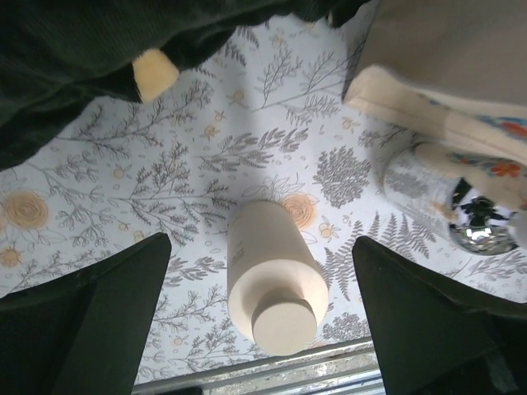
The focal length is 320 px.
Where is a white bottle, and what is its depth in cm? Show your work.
Pixel: (277, 288)
Edges: (227, 278), (323, 278)
Span in the image = 323 - 227 = 96 px
True span ≈ 6.5 cm
Depth = focal length × true span / span in the image = 320 × 6.5 / 96 = 21.7 cm
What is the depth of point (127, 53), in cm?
17.5
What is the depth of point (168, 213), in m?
0.319
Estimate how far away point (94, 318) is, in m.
0.087
